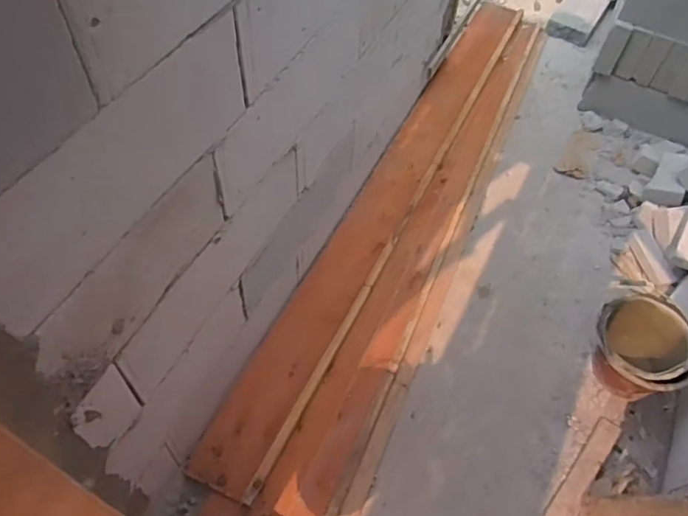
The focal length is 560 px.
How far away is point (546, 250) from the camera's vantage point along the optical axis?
1.860 m

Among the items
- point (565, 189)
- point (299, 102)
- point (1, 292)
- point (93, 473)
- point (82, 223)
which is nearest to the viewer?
point (1, 292)

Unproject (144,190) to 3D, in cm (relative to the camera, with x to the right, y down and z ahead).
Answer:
(-28.7, -9.7, 83.1)

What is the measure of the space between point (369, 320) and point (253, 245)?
47.6 centimetres

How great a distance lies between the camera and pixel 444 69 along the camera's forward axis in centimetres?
222.2

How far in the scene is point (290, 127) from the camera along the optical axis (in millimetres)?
1175

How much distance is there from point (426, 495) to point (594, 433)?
481 mm

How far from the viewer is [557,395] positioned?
1538mm

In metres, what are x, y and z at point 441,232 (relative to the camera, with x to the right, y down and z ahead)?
(0.307, -0.080, 1.760)

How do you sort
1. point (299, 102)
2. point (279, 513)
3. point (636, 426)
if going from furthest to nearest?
point (636, 426), point (279, 513), point (299, 102)

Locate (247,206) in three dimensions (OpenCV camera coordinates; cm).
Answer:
(-19.2, -10.4, 113.9)

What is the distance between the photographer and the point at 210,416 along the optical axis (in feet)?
4.683

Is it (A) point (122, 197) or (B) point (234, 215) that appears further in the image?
(B) point (234, 215)

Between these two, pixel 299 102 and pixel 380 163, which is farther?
pixel 380 163

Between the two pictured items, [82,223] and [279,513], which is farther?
[279,513]

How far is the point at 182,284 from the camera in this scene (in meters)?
1.037

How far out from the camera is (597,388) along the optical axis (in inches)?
60.32

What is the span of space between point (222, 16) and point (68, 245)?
391 mm

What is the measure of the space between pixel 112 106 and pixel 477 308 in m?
1.223

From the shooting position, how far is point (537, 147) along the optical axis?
2010 millimetres

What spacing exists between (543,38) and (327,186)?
1488 mm

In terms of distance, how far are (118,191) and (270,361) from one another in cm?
82.3

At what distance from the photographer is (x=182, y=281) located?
3.387 feet
